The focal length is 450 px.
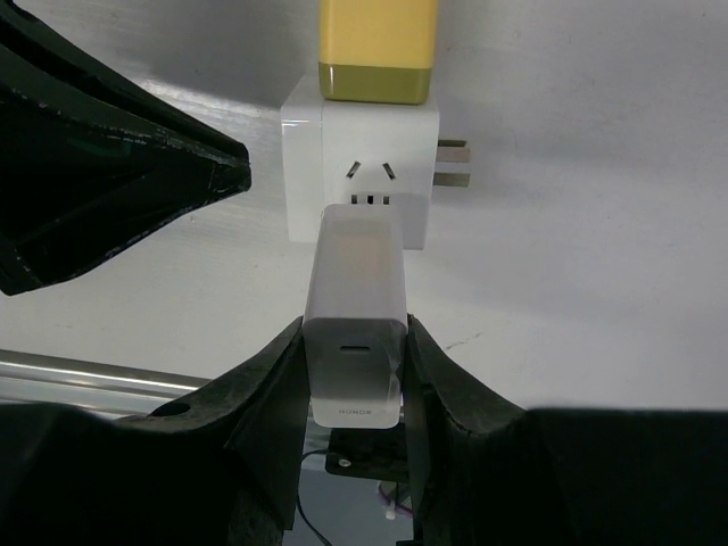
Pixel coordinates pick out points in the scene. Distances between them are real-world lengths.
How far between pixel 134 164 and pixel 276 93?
0.09 metres

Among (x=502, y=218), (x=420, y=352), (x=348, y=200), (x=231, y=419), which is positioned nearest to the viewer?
(x=231, y=419)

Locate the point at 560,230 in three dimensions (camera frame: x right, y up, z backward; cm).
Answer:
(10.5, 2.3, -25.0)

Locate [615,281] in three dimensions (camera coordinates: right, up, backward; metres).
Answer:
(0.148, -0.006, -0.270)

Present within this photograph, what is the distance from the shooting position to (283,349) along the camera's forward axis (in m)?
0.11

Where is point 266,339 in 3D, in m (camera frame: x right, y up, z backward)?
(-0.073, -0.047, -0.307)

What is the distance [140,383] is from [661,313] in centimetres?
36.9

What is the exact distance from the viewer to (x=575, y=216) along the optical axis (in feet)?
0.80

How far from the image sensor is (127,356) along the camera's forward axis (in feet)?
1.06

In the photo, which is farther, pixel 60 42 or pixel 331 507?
pixel 331 507

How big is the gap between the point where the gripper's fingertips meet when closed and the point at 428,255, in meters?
0.12

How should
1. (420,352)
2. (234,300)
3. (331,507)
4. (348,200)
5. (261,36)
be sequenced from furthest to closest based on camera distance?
1. (331,507)
2. (234,300)
3. (261,36)
4. (348,200)
5. (420,352)

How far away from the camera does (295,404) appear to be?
0.382ft

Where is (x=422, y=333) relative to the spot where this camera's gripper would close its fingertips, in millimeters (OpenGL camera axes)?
(19, 1, 23)

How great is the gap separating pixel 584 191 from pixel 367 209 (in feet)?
0.46

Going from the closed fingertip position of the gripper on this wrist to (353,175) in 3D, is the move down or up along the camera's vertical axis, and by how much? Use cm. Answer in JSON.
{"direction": "up", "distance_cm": 5.5}

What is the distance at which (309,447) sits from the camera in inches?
14.62

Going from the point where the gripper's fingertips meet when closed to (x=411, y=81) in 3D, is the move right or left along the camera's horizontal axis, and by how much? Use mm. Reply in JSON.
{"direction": "right", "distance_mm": 19}

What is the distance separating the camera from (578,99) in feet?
0.69

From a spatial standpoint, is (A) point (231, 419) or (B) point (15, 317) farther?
(B) point (15, 317)

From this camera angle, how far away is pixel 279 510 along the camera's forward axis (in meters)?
0.10

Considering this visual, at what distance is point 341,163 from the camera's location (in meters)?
0.17

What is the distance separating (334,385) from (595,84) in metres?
0.18

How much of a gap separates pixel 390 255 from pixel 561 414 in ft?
0.35

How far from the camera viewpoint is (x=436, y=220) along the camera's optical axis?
24.9cm

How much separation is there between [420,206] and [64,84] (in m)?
0.12

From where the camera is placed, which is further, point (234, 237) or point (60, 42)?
point (234, 237)
